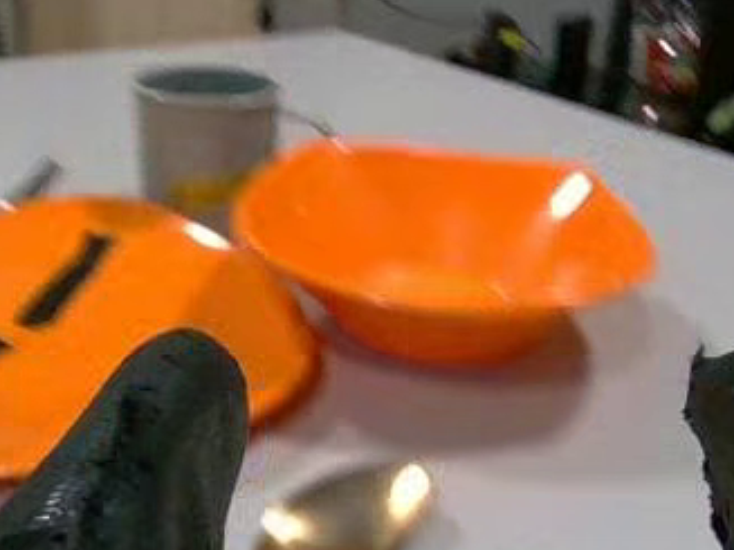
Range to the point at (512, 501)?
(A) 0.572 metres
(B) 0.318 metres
(B) 0.318 metres
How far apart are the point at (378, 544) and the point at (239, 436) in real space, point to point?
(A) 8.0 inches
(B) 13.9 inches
(A) 8.0 inches
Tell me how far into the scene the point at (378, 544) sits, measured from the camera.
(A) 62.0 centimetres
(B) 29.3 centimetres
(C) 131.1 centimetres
(B) 29.3 centimetres
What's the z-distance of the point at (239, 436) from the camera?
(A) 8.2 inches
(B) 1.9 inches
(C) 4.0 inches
(C) 4.0 inches
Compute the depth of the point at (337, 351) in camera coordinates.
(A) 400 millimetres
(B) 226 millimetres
(A) 400 millimetres
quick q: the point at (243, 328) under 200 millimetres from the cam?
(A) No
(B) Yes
(A) No
